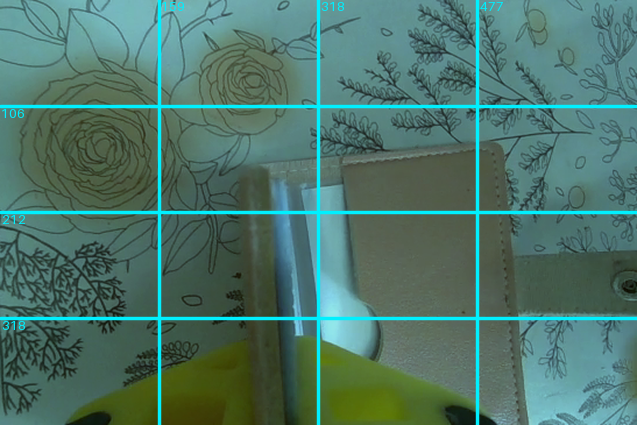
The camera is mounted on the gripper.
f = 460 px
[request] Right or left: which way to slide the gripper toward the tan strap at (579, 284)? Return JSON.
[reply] {"result": "right"}
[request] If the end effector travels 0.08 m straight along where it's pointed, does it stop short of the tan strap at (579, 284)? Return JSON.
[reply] {"result": false}
